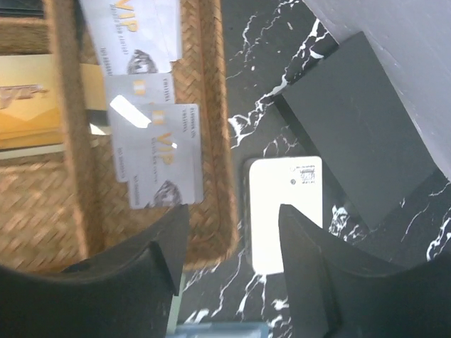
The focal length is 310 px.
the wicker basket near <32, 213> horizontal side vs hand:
Left
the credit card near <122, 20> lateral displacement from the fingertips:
Left: 9cm
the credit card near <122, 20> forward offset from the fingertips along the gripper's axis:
16cm
